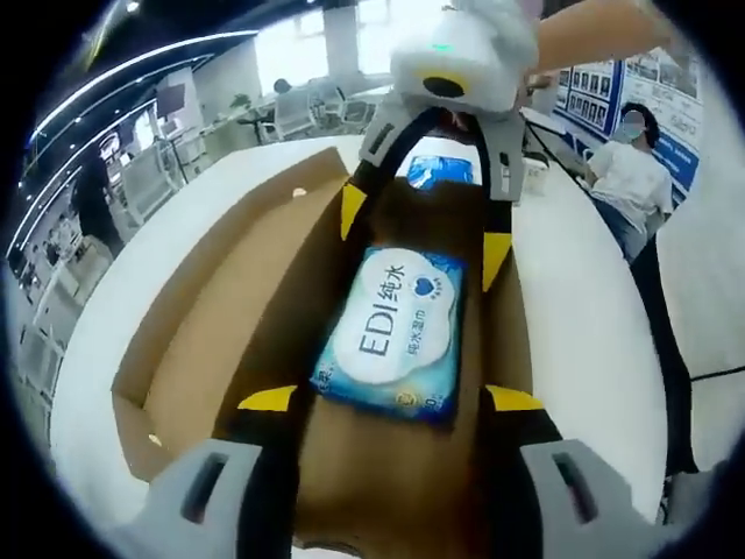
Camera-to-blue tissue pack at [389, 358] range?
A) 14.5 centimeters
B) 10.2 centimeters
A)
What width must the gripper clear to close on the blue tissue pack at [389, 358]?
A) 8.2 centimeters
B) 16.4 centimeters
A)
